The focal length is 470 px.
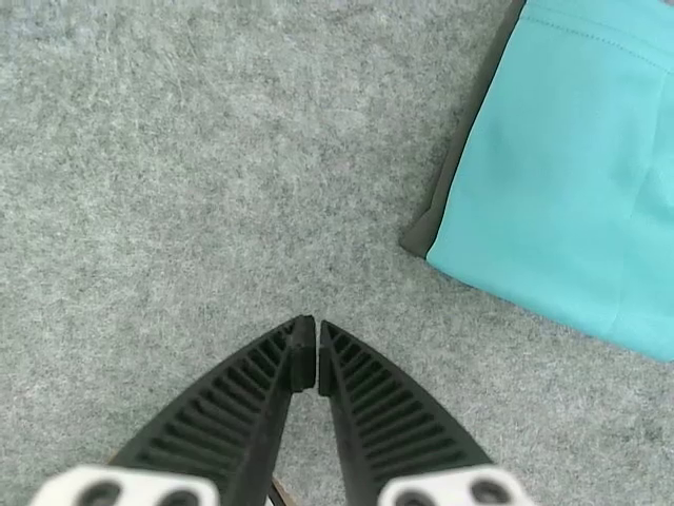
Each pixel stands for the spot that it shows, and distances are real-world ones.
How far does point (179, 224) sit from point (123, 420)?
0.365 ft

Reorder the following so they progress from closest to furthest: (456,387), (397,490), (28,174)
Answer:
(397,490), (28,174), (456,387)

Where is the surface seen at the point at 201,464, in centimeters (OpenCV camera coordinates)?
(-2.5, 3.6, 8.0)

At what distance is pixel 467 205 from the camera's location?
0.819 feet

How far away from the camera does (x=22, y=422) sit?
9.94 inches

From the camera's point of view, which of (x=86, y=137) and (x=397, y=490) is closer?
(x=397, y=490)

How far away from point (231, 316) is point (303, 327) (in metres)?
0.14

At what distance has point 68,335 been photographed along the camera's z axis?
25.2 centimetres

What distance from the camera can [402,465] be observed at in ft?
0.27

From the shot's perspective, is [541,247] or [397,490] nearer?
[397,490]

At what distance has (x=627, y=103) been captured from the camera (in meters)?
0.23

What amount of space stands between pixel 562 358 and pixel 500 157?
0.14 meters

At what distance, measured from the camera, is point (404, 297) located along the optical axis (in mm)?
277

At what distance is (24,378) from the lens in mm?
251

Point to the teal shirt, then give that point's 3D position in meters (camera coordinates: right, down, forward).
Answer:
(569, 158), at (0.112, -0.048, 0.240)

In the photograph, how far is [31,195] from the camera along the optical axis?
0.24 meters

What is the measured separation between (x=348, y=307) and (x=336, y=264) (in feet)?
0.09

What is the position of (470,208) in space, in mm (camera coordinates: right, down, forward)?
(64, -24, 249)
